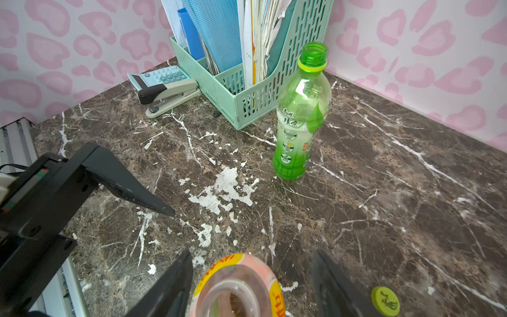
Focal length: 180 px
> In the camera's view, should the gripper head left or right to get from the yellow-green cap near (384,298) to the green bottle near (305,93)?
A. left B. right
A.
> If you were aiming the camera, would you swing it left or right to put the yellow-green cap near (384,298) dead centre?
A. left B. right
B.
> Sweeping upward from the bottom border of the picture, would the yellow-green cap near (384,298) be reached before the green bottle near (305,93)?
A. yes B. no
A.
